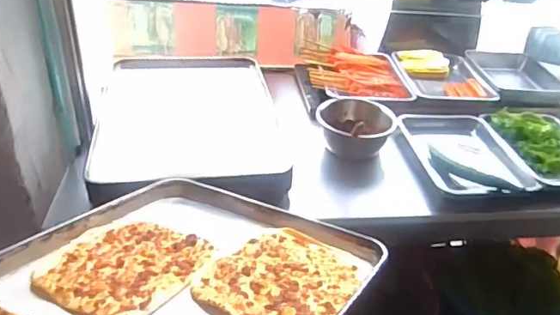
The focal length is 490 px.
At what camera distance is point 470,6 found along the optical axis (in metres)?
1.743

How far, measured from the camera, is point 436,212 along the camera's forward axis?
1.115m

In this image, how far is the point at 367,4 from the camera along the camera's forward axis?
2116mm

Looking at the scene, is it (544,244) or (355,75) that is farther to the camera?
(544,244)

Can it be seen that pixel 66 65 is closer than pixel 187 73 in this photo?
Yes

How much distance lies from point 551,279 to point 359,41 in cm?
126.8

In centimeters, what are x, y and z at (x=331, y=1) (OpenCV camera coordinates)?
(23.9, -71.2, 222.0)

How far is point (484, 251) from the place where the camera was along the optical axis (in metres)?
1.411

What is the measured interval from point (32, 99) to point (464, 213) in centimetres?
96.9

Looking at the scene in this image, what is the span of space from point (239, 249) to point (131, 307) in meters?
0.166

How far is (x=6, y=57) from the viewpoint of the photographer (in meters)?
0.899

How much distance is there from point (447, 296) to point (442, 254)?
0.400ft

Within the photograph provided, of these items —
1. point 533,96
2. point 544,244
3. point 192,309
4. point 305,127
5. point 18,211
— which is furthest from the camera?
point 544,244

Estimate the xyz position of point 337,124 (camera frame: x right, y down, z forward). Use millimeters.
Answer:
(154, -88, 1279)

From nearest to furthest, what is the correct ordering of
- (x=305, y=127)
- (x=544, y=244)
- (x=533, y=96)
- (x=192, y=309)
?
(x=192, y=309)
(x=305, y=127)
(x=533, y=96)
(x=544, y=244)

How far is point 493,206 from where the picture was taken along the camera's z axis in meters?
1.097

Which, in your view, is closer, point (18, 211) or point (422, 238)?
point (18, 211)

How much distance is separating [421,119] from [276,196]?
0.575 m

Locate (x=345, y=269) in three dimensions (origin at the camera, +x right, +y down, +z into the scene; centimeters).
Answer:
(8.6, 14.6, 62.9)

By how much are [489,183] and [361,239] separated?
54.8cm

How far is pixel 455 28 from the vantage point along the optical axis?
1.859 m

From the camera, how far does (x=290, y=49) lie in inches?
63.84

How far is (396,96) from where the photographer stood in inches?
54.04
